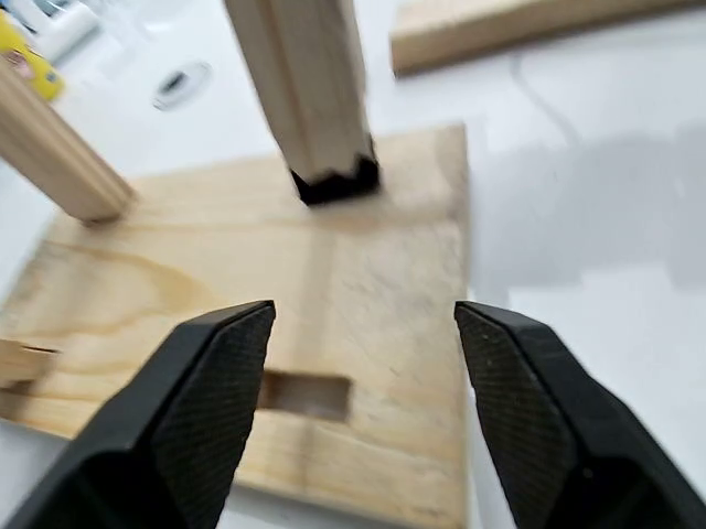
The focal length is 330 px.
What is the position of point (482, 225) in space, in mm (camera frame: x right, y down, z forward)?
(50, -26, 136)

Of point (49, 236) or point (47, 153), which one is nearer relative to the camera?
point (47, 153)

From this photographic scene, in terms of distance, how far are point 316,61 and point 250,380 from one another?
0.357ft

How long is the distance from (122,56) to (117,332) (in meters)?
0.41

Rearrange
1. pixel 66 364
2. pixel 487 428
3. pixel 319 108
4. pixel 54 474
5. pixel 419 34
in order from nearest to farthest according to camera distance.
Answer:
pixel 54 474, pixel 487 428, pixel 319 108, pixel 66 364, pixel 419 34

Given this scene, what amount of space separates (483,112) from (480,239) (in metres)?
0.08

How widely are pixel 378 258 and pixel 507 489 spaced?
0.09 meters

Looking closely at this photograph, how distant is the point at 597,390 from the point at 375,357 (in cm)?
7.0

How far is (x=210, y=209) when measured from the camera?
7.18 inches

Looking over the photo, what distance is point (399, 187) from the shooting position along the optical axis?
149 mm

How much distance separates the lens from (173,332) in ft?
0.23

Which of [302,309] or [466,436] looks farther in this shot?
[302,309]

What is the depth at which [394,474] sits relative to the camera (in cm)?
9.9

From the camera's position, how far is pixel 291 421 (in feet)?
0.38

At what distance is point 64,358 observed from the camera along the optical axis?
0.16 meters

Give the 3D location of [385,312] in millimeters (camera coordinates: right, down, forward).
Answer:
(9, 9, 124)

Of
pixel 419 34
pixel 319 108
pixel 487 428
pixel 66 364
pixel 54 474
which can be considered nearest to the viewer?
pixel 54 474

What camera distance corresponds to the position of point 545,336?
0.07 m

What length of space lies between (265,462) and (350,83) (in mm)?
136

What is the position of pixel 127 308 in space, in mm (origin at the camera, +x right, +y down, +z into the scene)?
(-110, 9, 159)

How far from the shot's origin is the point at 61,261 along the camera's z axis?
0.643 feet

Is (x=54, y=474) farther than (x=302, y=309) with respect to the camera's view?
No

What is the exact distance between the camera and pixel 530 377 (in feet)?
0.20
